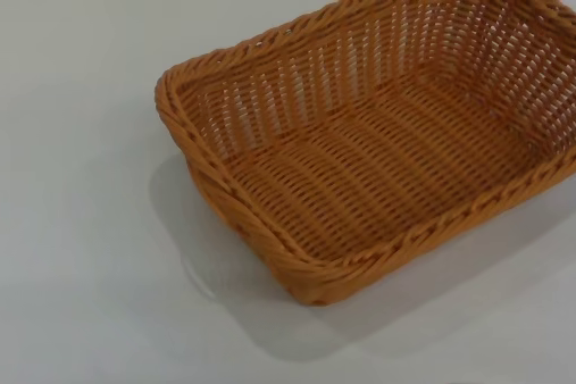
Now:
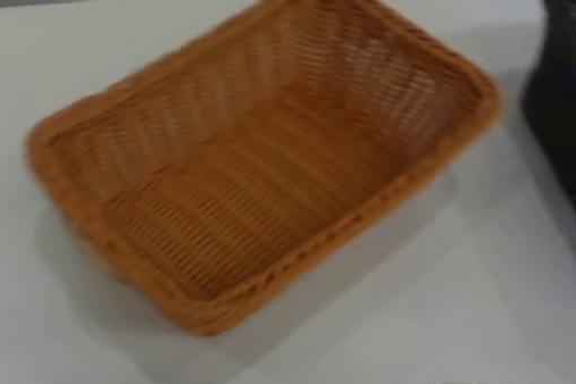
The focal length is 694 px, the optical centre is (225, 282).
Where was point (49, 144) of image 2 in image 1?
[178, 92]
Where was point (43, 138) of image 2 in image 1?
[174, 84]
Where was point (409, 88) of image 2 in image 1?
[558, 77]
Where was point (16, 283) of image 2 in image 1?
[126, 231]
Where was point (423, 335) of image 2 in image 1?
[547, 335]
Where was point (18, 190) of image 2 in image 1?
[137, 141]
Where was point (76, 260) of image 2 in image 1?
[187, 216]
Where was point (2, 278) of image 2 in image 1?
[113, 225]
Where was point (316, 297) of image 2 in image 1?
[433, 281]
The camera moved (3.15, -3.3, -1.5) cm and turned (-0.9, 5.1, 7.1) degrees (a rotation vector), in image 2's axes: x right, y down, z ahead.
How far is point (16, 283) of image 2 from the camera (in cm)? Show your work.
In image 1: (126, 231)
Lens distortion: small
With the camera's turn undone = (126, 231) rotated by (0.9, -5.1, -7.1) degrees = (56, 236)
Shift in y = 236 - 283 = -47 px
Pixels from centre = 236 - 282 = -46 px
Depth = (focal length · move down - pixels from centre · move ahead) / shift = (694 · (-3.3) - (-46) · (-1.5)) / (-47) = (-2290.2 - 69) / (-47) = -2359.2 / (-47) = 50.2 cm
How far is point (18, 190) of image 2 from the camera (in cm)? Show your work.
In image 1: (137, 141)
Lens distortion: small
With the camera's turn undone = (137, 141) rotated by (0.9, -5.1, -7.1) degrees = (55, 143)
Shift in y = 143 - 190 = -47 px
Pixels from centre = 143 - 282 = -139 px
Depth = (focal length · move down - pixels from centre · move ahead) / shift = (694 · (-3.3) - (-139) · (-1.5)) / (-47) = (-2290.2 - 208.5) / (-47) = -2498.7 / (-47) = 53.2 cm
